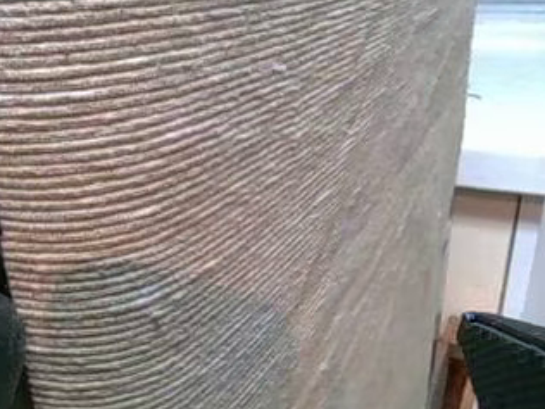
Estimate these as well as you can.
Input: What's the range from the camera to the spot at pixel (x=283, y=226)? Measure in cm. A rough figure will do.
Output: The spot at pixel (x=283, y=226) appears at a camera distance of 15 cm.
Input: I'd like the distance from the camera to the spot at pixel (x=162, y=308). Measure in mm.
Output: The depth of the spot at pixel (x=162, y=308) is 110 mm.
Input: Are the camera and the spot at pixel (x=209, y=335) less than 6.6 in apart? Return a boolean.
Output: True
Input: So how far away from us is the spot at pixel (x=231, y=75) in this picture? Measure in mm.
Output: The distance between the lens and the spot at pixel (x=231, y=75) is 116 mm.
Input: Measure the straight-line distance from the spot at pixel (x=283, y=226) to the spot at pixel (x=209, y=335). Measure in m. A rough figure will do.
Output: The distance of the spot at pixel (x=283, y=226) from the spot at pixel (x=209, y=335) is about 0.03 m.
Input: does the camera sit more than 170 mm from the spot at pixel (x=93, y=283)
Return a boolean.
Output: False
